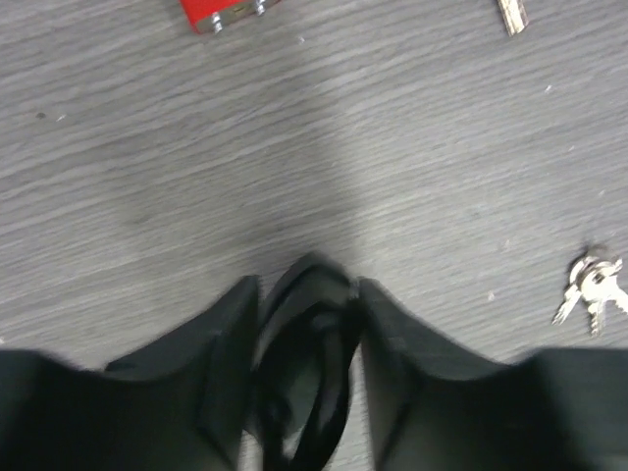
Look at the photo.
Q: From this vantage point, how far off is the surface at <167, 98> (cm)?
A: 15.6
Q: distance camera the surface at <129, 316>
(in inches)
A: 6.8
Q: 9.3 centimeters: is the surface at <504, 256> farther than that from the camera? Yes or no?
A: Yes.
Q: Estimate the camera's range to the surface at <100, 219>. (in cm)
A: 16.4
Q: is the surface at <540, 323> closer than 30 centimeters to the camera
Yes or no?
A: Yes.
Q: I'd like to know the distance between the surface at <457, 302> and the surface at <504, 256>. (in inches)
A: 1.1
